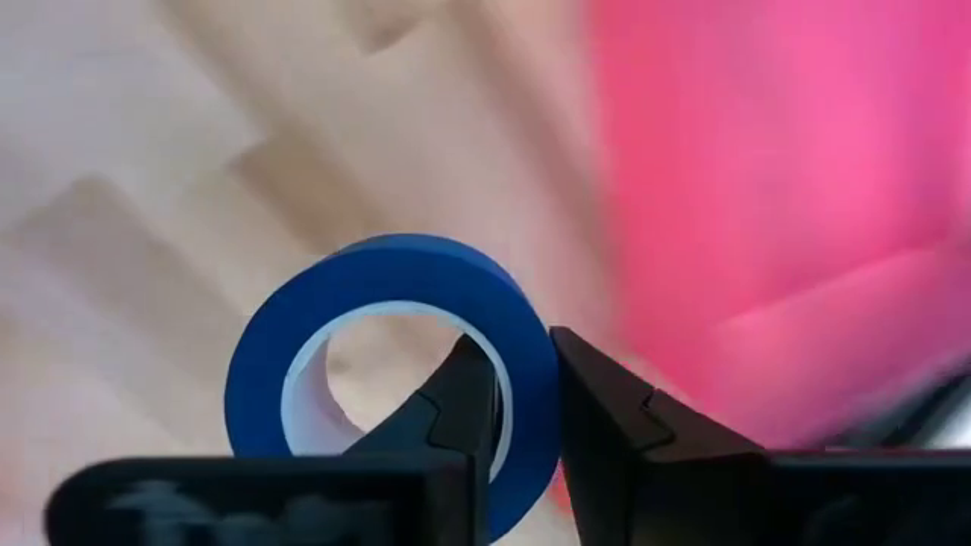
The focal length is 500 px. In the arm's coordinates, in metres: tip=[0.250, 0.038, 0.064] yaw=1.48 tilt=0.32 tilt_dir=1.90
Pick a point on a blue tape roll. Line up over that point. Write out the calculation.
Blue tape roll: pixel (380, 378)
Spot straight below the gripper: (451, 273)
Gap right in the picture ≈ -0.028 m
Gap up in the picture ≈ -0.039 m
Picture right, in the arm's axes = (cos(yaw), sin(yaw)) = (cos(1.48), sin(1.48)) = (0.091, 0.996)
Picture up, in the arm's axes = (-sin(yaw), cos(yaw)) = (-0.996, 0.091)
Move = gap right * picture right + gap up * picture up = -0.028 * (0.091, 0.996) + (-0.039) * (-0.996, 0.091) = (0.036, -0.031) m
New position = tip + move = (0.250, 0.038) + (0.036, -0.031) = (0.286, 0.007) m
Length of the move = sqrt(0.036^2 + (-0.031)^2) = 0.048 m
Lined up already (within 0.02 m)? 0.048 >= 0.02, so no
